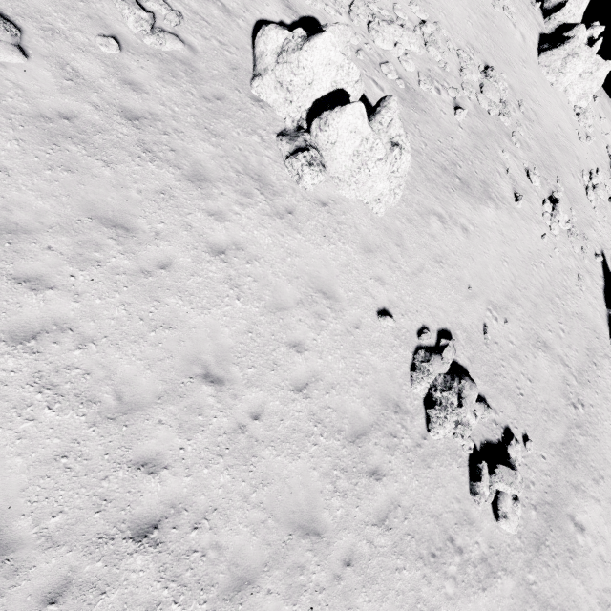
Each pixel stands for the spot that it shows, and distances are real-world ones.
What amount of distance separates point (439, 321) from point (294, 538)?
8743 millimetres

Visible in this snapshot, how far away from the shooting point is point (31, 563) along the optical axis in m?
4.77

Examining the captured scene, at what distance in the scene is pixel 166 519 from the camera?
5797 mm

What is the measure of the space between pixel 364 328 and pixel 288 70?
8.66m

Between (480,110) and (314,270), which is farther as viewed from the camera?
(480,110)

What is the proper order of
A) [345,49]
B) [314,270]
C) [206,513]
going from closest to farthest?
1. [206,513]
2. [314,270]
3. [345,49]

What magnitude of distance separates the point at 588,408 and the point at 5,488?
23.0 metres

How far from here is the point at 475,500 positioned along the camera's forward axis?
9.96 m

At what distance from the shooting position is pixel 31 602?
464cm

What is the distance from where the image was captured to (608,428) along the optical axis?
16.9m

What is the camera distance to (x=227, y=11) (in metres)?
10.9

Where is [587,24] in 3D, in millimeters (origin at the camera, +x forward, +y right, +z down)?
(26609, 24572, -24489)

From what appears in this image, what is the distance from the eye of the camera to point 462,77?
17.8 m

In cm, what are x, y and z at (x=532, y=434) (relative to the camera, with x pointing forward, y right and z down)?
(1300, 965, 550)

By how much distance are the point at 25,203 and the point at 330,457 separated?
29.3 ft

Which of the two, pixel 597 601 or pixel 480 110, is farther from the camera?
pixel 480 110

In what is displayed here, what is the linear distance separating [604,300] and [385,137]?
21.9 meters

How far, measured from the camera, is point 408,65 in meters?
15.3

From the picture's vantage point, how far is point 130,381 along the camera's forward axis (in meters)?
6.18

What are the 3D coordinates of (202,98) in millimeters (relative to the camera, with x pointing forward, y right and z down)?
(9234, -3102, -6248)

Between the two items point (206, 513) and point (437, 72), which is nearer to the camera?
point (206, 513)

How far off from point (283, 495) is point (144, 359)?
4.37m

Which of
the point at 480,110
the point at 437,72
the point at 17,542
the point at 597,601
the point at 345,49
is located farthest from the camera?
the point at 480,110
